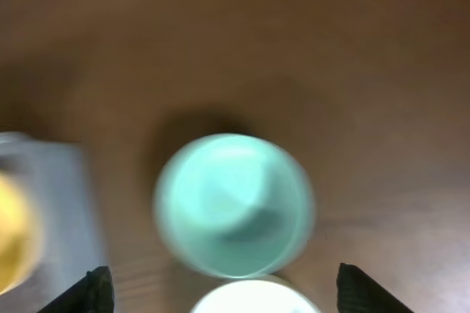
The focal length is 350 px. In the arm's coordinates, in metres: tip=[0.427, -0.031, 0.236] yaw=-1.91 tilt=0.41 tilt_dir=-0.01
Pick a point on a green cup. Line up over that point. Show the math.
Green cup: pixel (233, 191)
Spot straight below the gripper: (254, 183)
Offset right in the picture ≈ -0.019 m
Offset up in the picture ≈ -0.009 m
Picture right, in the arm's axes = (cos(yaw), sin(yaw)) = (cos(-1.91), sin(-1.91)) = (-0.333, -0.943)
Picture up, in the arm's axes = (-sin(yaw), cos(yaw)) = (0.943, -0.333)
Move = offset right · picture right + offset up · picture up = -0.019 · (-0.333, -0.943) + (-0.009) · (0.943, -0.333) = (-0.002, 0.021) m
Goal = tip + move = (0.427, -0.031) + (-0.002, 0.021) = (0.425, -0.010) m
Length of the move = √((-0.002)² + 0.021²) = 0.021 m
Lined up before moving (within 0.02 m)? 0.021 ≥ 0.02, so no
